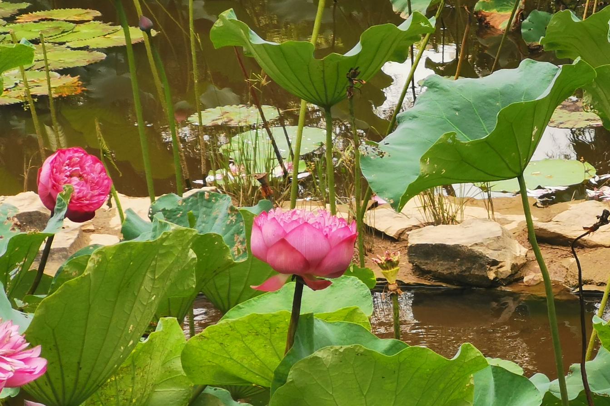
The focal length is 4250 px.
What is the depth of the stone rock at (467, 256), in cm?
1000.6
